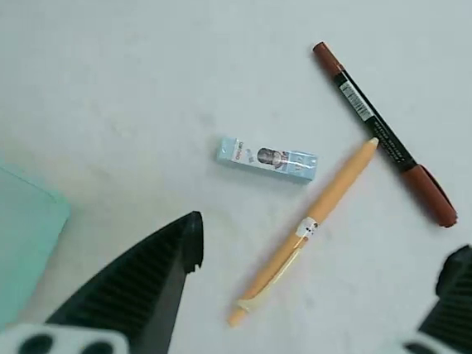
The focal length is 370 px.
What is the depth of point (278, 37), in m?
0.24
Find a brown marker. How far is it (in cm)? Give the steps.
Position in the image: (382, 130)
Edges: (319, 42), (451, 225)
Size in pixels = sqrt((451 - 319)^2 + (225 - 42)^2) = 226 px
Actual size: about 13.0 cm
Depth = focal length * actual size / size in pixels = 370 * 13.0 / 226 = 21.3 cm
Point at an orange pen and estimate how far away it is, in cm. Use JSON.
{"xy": [308, 231], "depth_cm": 20.9}
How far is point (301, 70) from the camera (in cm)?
23.1
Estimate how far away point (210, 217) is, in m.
0.21
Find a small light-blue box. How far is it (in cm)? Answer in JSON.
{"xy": [267, 158], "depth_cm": 20.8}
